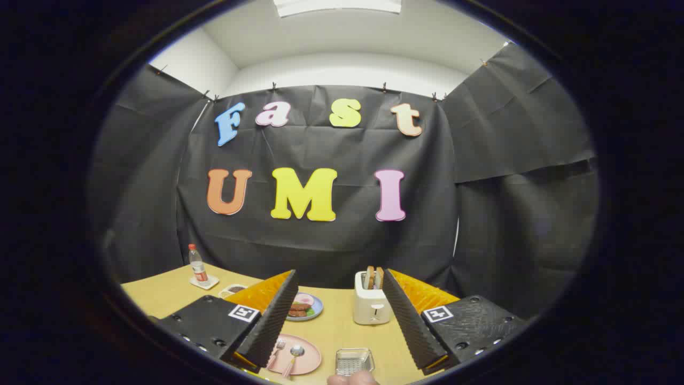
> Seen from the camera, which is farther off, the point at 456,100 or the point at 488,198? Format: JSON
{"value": "point at 456,100"}
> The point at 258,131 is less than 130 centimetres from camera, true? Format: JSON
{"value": true}
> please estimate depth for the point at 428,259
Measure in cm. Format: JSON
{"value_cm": 82.8}
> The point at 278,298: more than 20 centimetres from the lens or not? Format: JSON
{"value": false}
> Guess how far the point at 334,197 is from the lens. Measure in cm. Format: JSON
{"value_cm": 87.4}
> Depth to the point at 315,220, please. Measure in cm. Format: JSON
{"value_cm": 84.9}
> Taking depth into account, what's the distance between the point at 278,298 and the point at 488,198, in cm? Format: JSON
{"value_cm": 88.7}
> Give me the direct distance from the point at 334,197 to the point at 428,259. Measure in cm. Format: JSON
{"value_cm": 66.2}
